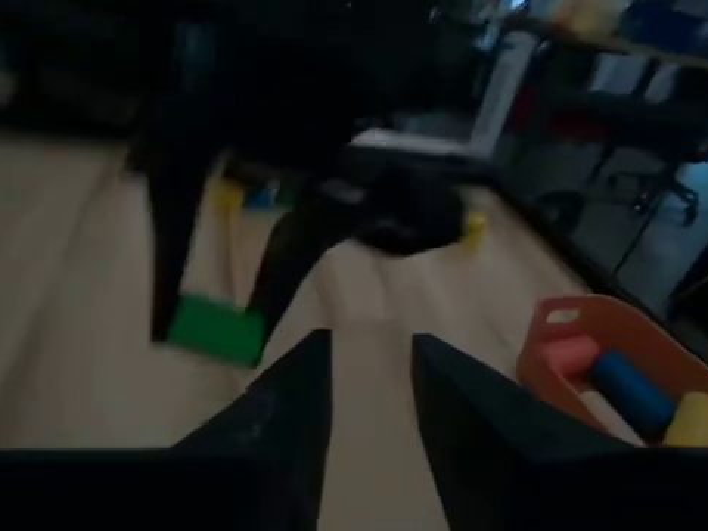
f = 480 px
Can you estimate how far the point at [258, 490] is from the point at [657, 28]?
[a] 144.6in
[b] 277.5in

[a]

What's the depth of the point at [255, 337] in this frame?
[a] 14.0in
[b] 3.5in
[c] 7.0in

[c]

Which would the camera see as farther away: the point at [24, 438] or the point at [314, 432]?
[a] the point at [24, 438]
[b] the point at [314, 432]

[a]

